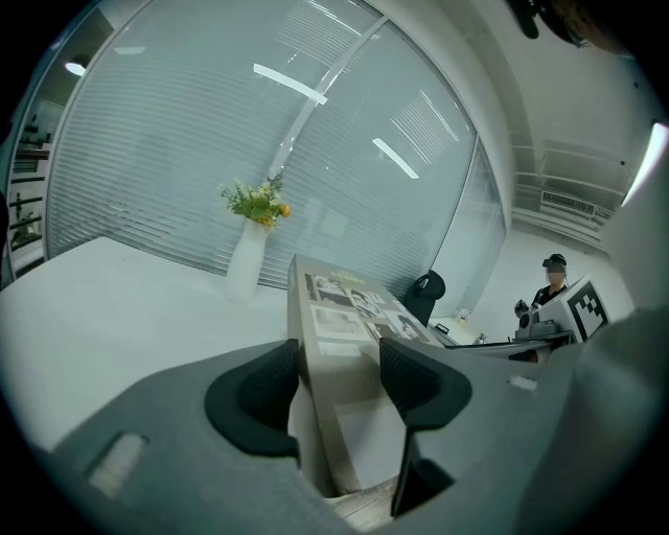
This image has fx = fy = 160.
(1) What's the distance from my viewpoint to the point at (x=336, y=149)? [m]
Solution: ~0.522 metres
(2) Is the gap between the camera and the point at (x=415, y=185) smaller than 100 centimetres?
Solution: Yes
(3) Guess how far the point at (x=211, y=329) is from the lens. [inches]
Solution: ~11.1 inches
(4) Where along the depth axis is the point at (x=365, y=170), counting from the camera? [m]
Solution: ~0.599 metres
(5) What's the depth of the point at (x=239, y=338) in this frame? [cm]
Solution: ~30.4 centimetres
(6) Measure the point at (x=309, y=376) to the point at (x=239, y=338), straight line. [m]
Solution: ~0.320 metres
